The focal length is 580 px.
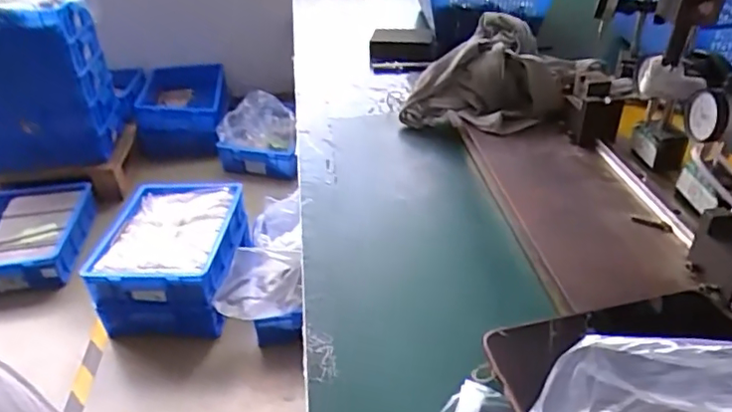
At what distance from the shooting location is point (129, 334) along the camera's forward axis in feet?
4.828

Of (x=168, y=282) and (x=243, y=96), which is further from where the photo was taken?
(x=243, y=96)

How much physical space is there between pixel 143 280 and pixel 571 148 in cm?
112.6

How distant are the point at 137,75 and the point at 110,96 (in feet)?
0.942

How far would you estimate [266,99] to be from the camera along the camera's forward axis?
2.428 metres

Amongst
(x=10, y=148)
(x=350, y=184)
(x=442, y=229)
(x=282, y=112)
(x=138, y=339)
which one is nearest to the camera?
(x=442, y=229)

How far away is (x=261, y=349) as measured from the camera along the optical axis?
1434 millimetres

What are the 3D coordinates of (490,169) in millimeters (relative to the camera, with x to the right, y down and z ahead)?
(129, -37, 594)

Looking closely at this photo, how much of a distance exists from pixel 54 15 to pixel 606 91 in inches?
76.63

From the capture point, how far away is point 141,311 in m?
1.446

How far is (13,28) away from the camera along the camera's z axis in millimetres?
1889

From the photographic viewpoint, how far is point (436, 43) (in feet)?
2.992

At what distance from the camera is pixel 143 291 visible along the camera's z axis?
1403 millimetres

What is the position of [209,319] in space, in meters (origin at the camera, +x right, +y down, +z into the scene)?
(-0.384, 0.279, 1.409)

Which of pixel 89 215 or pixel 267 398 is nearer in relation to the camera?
pixel 267 398

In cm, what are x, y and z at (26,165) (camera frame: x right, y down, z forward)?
(-121.2, -14.4, 205.3)

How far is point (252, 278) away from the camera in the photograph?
1454 mm

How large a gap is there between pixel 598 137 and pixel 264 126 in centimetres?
183.6

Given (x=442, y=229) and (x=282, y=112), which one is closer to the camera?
(x=442, y=229)

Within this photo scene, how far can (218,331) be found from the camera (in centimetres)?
143.8

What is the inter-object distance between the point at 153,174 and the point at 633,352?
92.97 inches

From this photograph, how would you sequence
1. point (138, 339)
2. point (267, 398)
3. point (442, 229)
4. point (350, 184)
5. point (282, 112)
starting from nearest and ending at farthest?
point (442, 229) < point (350, 184) < point (267, 398) < point (138, 339) < point (282, 112)

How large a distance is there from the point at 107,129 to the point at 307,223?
74.30 inches
